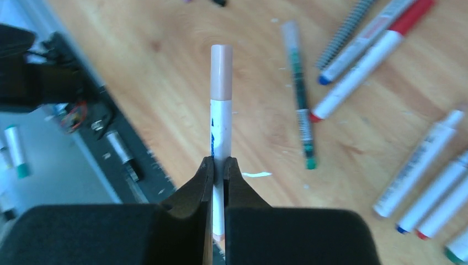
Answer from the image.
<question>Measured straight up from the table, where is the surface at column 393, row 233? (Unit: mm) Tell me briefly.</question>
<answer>Its height is 0 mm.</answer>
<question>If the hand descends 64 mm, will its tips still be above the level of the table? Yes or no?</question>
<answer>Yes.</answer>
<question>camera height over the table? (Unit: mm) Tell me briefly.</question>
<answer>It's 237 mm up.</answer>
